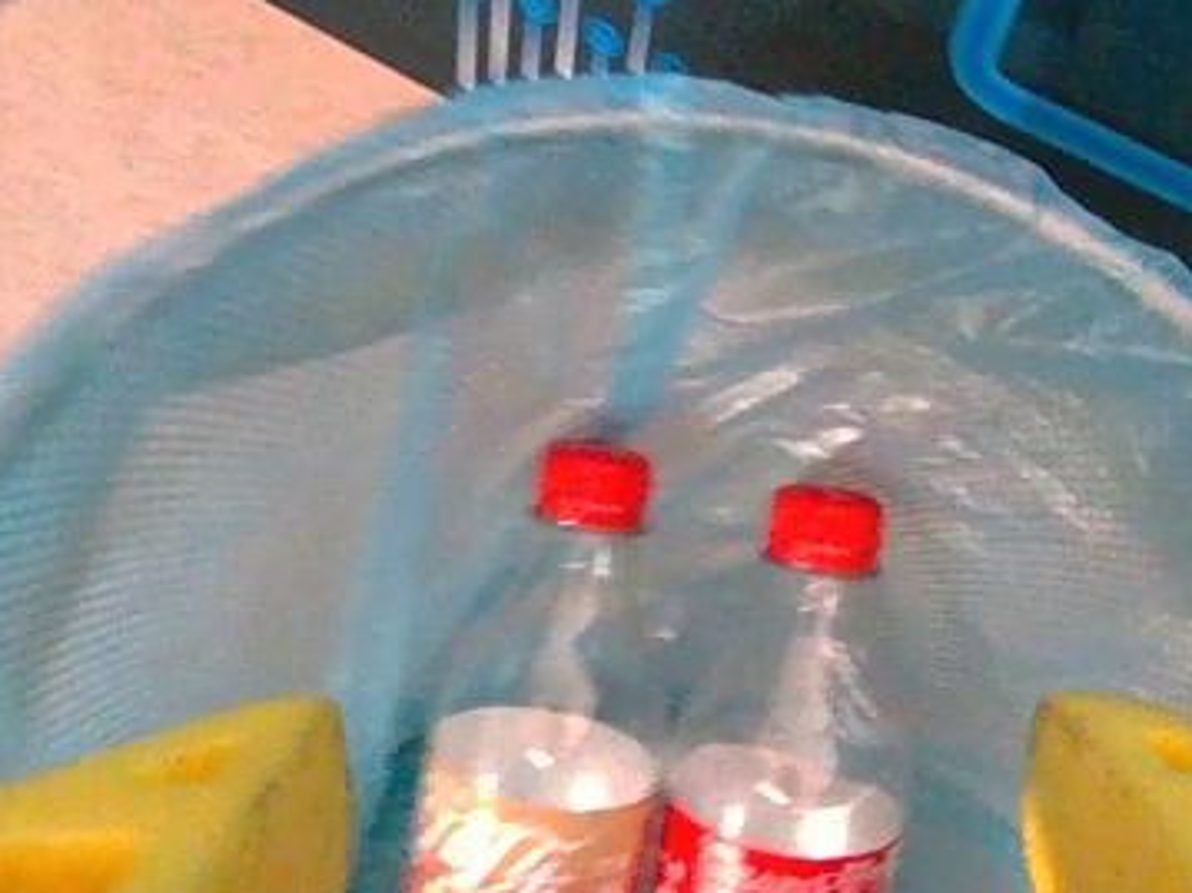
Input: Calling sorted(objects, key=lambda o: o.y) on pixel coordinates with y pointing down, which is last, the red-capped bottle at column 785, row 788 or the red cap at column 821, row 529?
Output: the red-capped bottle
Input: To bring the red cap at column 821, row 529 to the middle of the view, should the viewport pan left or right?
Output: right
